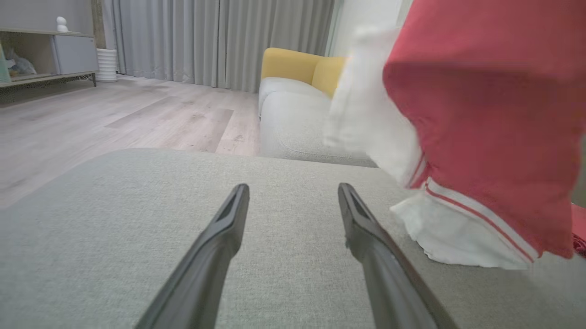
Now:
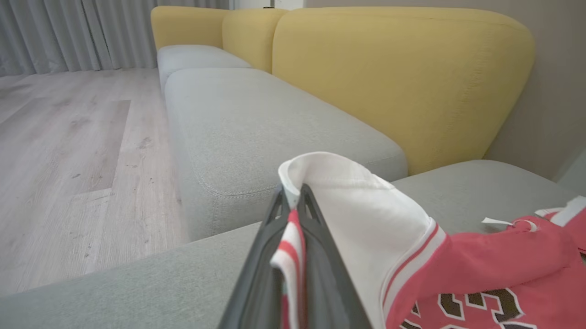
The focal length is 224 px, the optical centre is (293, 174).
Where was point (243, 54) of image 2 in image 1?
[327, 90]
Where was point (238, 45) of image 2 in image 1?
[324, 83]
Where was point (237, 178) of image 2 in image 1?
[304, 144]
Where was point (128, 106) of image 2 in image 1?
[231, 113]
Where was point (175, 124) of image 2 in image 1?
[269, 118]
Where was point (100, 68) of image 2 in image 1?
[216, 86]
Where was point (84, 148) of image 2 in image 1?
[198, 131]
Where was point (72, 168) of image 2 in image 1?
[188, 141]
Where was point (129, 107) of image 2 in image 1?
[231, 114]
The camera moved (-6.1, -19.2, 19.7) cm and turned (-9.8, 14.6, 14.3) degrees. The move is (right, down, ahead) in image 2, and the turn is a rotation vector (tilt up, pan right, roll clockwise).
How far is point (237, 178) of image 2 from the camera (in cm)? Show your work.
Same point in image 1: (304, 144)
Lens distortion: small
Without the rotation = (304, 144) rotated by (9.8, -14.6, -14.3) degrees = (233, 108)
Parallax in y = 108 - 178 = -70 px
Pixels from centre = 108 - 174 = -66 px
Depth = (focal length * move down - pixels from centre * move ahead) / parallax = (224 * (-19.2) - (-66) * 19.7) / (-70) = (-4300.8 - (-1300.2)) / (-70) = -3000.6 / (-70) = 42.9 cm
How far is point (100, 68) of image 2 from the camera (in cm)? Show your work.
Same point in image 1: (216, 86)
Lens distortion: too large to triangulate
Depth: about 252.8 cm
